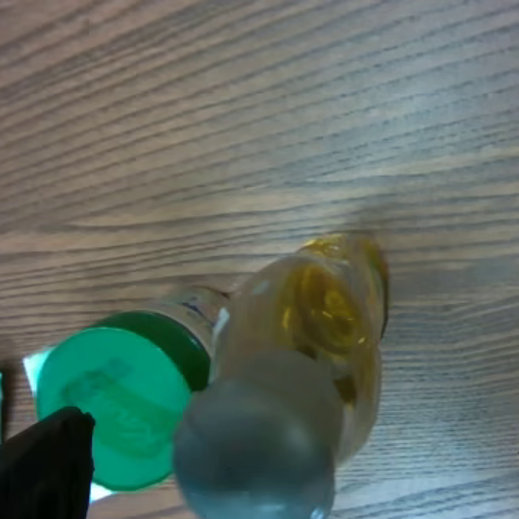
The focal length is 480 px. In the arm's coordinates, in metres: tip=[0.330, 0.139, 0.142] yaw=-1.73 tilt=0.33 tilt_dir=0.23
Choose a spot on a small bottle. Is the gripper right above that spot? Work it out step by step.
Small bottle: pixel (279, 421)
Spot straight below the gripper: (317, 434)
Offset right in the picture ≈ -0.004 m
Offset up in the picture ≈ 0.008 m
Picture right, in the arm's axes = (cos(yaw), sin(yaw)) = (cos(-1.73), sin(-1.73)) = (-0.159, -0.987)
Picture up, in the arm's axes = (-sin(yaw), cos(yaw)) = (0.987, -0.159)
Move = offset right · picture right + offset up · picture up = -0.004 · (-0.159, -0.987) + 0.008 · (0.987, -0.159) = (0.009, 0.003) m
Target = tip + move = (0.330, 0.139) + (0.009, 0.003) = (0.339, 0.142) m
Length of the move = √(0.009² + 0.003²) = 0.009 m
Lined up (within 0.02 m)? 0.009 < 0.02, so yes
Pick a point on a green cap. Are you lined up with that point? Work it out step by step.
Green cap: pixel (113, 373)
Spot straight below the gripper: (317, 434)
Offset right in the picture ≈ -0.086 m
Offset up in the picture ≈ -0.018 m, after correcting for the viewing angle (in raw pixels, the point is above the landing spot)
Picture right, in the arm's axes = (cos(yaw), sin(yaw)) = (cos(-1.73), sin(-1.73)) = (-0.159, -0.987)
Picture up, in the arm's axes = (-sin(yaw), cos(yaw)) = (0.987, -0.159)
Move = offset right · picture right + offset up · picture up = -0.086 · (-0.159, -0.987) + (-0.018) · (0.987, -0.159) = (-0.004, 0.088) m
Target = tip + move = (0.330, 0.139) + (-0.004, 0.088) = (0.326, 0.227) m
Length of the move = √((-0.004)² + 0.088²) = 0.088 m
Lined up (within 0.02 m)? 0.088 ≥ 0.02, so no
